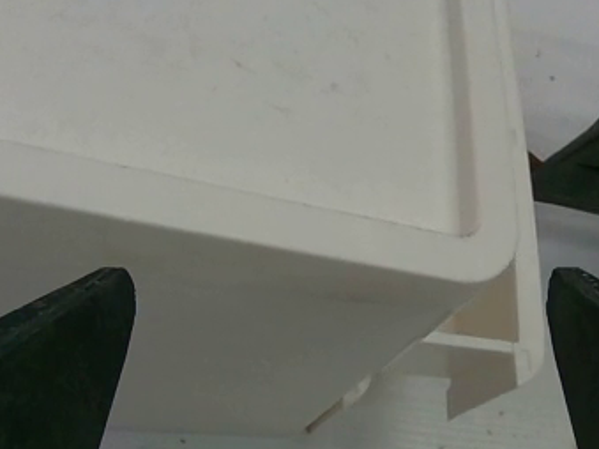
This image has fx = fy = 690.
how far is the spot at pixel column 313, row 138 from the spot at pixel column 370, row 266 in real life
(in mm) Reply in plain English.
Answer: About 48mm apart.
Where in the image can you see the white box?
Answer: column 182, row 38
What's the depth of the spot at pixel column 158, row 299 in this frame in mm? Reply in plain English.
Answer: The depth is 228mm.
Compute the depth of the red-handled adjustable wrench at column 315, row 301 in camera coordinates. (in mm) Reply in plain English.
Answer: I don't see a red-handled adjustable wrench.
